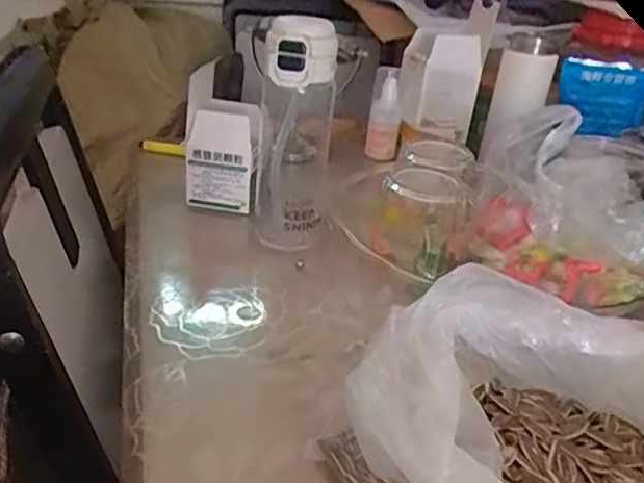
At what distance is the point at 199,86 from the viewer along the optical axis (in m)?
0.673

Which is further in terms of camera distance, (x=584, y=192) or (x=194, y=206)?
(x=194, y=206)

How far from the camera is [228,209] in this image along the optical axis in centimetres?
71.1

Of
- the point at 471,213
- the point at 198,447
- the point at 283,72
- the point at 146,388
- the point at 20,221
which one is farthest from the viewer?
the point at 471,213

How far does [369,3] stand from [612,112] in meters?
0.790

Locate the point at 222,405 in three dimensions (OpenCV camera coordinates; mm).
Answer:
(-69, 113, 412)

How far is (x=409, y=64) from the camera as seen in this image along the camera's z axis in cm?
91.3

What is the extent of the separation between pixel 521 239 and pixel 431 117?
0.319m

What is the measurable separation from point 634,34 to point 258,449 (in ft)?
2.821

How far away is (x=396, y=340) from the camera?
34.4cm

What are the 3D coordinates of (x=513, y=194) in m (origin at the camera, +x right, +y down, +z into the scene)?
(0.181, -0.045, 0.586)

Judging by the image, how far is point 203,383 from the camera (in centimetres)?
43.2

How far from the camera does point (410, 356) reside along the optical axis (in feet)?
1.086

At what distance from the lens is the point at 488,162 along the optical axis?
583 mm

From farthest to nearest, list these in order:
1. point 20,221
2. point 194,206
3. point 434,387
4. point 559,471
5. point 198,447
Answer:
point 194,206 → point 20,221 → point 198,447 → point 559,471 → point 434,387

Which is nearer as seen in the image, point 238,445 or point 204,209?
point 238,445

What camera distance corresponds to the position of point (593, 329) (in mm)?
376

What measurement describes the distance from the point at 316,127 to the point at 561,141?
227mm

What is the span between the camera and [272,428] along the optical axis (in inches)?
15.66

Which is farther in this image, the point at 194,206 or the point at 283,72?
the point at 194,206

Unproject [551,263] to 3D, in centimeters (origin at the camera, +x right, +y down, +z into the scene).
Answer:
(21.4, 2.1, 58.0)

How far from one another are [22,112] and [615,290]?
1.801 ft

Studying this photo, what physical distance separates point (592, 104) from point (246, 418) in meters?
0.775
